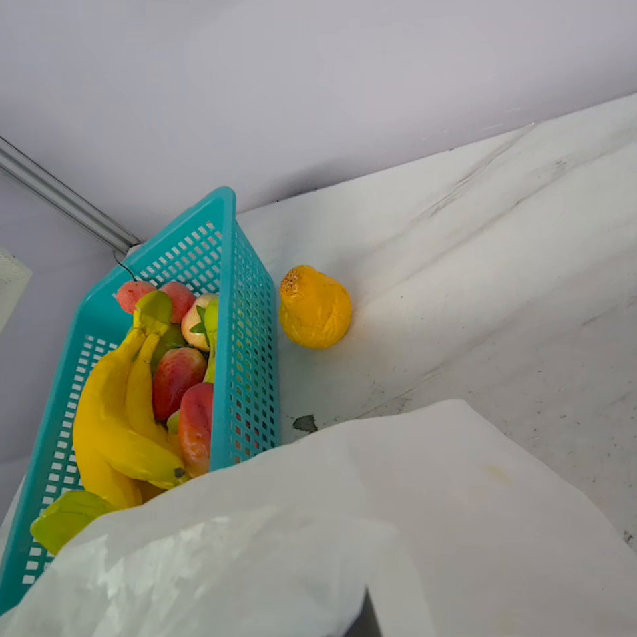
Q1. Which way must the teal basket located at [202, 254] move to reach the yellow pear-shaped fruit located at [314, 296], left or right?
A1. Right

Q2. Is the yellow pear-shaped fruit located at [314, 296] wider than a width of 20 centimetres? (yes/no)
A2. No

